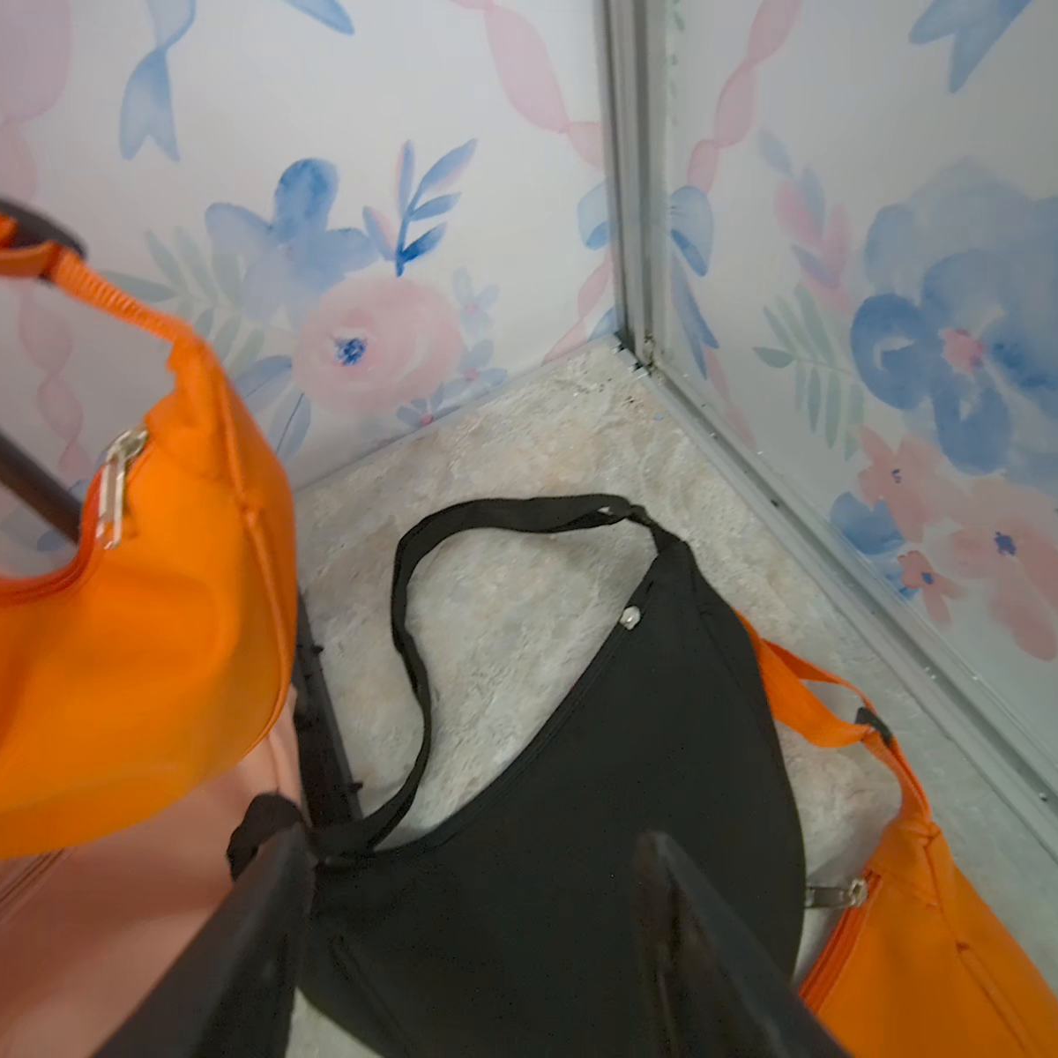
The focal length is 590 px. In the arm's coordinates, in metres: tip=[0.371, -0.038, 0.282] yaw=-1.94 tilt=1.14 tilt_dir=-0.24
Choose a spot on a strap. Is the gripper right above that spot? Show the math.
Strap: pixel (548, 512)
Where the gripper would land: (615, 970)
Offset right in the picture ≈ -0.015 m
Offset up in the picture ≈ 0.264 m
Picture right, in the arm's axes = (cos(yaw), sin(yaw)) = (cos(-1.94), sin(-1.94)) = (-0.361, -0.933)
Picture up, in the arm's axes = (-sin(yaw), cos(yaw)) = (0.933, -0.361)
Move = offset right × picture right + offset up × picture up = -0.015 × (-0.361, -0.933) + 0.264 × (0.933, -0.361) = (0.252, -0.081) m
Target = tip + move = (0.371, -0.038) + (0.252, -0.081) = (0.623, -0.119) m
Distance to move = √(0.252² + (-0.081)²) = 0.265 m
Lined up (within 0.02 m)? 0.265 ≥ 0.02, so no
